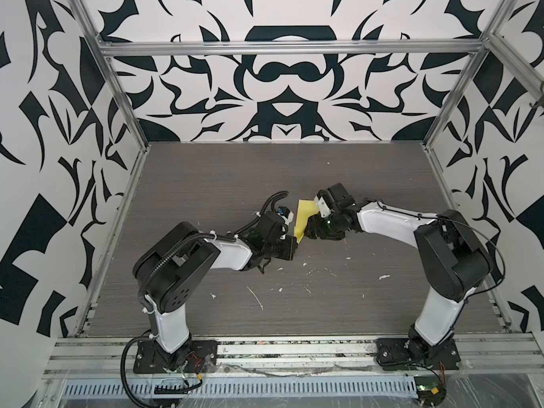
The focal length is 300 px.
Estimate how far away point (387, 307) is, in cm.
84.3
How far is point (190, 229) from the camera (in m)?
0.538
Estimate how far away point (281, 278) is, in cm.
89.3
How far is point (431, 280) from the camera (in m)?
0.528
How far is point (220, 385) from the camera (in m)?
0.720
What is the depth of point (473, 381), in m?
0.722
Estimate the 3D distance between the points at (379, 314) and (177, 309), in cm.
55.4
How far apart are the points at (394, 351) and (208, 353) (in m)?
0.464
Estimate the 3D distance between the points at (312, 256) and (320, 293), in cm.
11.1
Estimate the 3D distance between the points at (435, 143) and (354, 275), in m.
0.711
